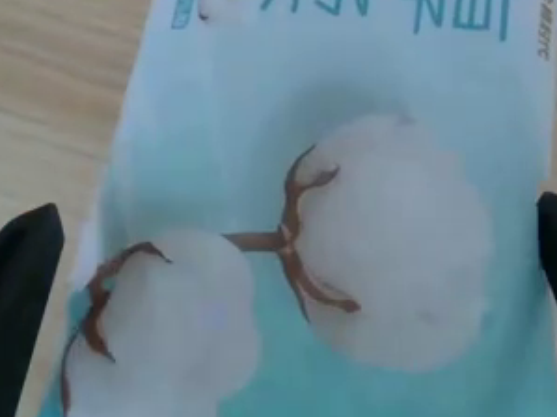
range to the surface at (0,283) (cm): 9.4
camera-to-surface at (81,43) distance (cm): 21.9
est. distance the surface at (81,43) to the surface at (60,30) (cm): 1.0
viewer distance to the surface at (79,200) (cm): 19.7
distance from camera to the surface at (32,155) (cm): 20.3
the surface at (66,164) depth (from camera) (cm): 20.2
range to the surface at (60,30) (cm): 22.1
